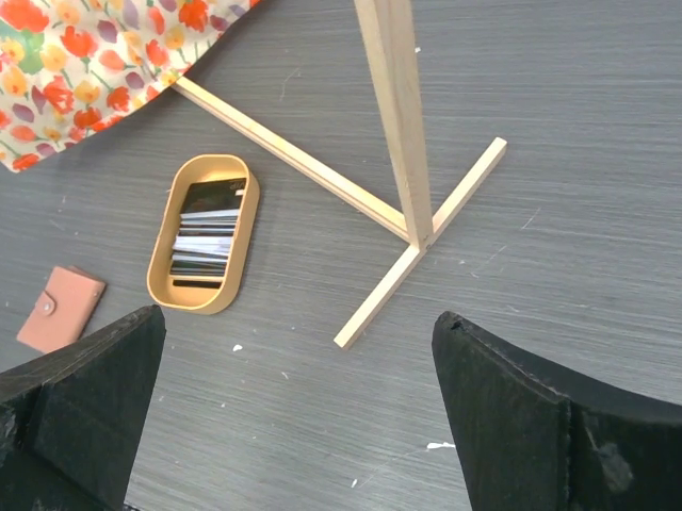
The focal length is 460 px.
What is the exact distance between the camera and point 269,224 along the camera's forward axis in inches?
21.52

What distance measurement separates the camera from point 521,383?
91 mm

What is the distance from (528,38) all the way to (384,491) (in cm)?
51.2

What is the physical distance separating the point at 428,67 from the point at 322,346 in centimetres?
35.4

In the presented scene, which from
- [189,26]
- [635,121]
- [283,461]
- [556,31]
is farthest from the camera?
[189,26]

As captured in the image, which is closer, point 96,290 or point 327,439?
point 327,439

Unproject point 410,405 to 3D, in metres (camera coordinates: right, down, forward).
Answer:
(0.066, 0.143, 0.445)

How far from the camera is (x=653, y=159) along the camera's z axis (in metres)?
0.469

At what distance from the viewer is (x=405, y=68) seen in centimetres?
24.4

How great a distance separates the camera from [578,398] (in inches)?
3.04

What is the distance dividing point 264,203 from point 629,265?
15.05 inches

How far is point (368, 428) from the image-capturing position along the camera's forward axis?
447mm

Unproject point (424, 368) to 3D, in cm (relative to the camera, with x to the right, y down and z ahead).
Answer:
(8.0, 11.0, 45.3)

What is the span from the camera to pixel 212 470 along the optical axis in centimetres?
46.7

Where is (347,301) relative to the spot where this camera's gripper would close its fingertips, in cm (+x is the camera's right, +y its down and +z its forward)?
(2.1, 2.9, 34.4)

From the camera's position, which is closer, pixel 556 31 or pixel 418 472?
pixel 418 472

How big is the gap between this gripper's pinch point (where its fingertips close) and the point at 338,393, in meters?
0.337

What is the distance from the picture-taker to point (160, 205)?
59.5 centimetres

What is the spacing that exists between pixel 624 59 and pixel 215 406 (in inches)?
22.56

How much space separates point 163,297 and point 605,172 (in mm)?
487

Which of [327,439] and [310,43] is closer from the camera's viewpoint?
[327,439]

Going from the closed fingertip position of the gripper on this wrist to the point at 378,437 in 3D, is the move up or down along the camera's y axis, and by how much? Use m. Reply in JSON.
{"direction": "down", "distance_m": 0.154}

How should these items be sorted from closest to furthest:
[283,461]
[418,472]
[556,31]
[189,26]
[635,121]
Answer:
1. [418,472]
2. [283,461]
3. [635,121]
4. [556,31]
5. [189,26]

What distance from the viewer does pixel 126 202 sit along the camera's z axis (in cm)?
61.1

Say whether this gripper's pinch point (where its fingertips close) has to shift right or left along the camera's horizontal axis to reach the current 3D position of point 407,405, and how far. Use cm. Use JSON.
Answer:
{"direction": "right", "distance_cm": 7.8}

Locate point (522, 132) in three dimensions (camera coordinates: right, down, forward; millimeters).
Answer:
(193, -132, 509)

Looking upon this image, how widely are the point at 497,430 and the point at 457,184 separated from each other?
429 millimetres
